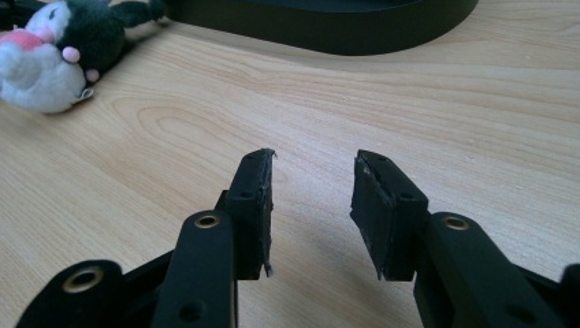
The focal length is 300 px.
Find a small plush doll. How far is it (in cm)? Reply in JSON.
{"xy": [43, 82], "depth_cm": 20.3}
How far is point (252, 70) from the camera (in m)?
0.204
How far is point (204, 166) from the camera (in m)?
0.167
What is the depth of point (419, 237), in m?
0.073
